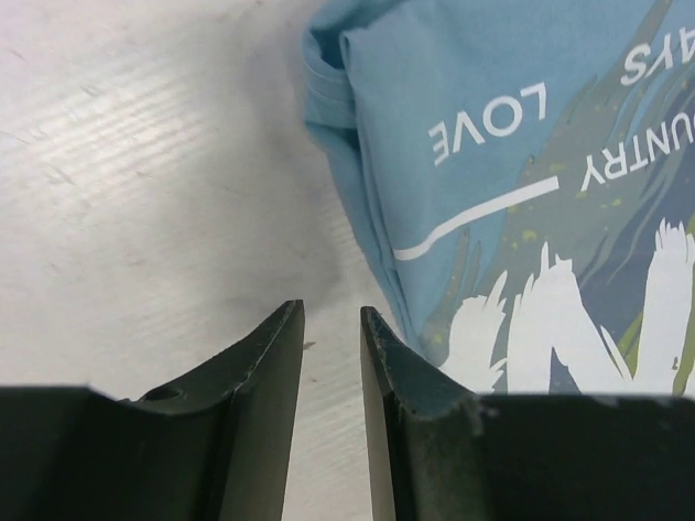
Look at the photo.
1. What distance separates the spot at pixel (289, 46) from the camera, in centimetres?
about 13.9cm
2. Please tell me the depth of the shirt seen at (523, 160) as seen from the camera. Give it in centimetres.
about 17.3cm
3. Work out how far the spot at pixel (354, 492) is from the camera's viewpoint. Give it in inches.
about 8.4in
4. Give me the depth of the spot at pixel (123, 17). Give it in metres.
about 0.126m
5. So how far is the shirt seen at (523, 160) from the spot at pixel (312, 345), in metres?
about 0.113m
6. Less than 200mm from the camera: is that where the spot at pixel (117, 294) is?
yep
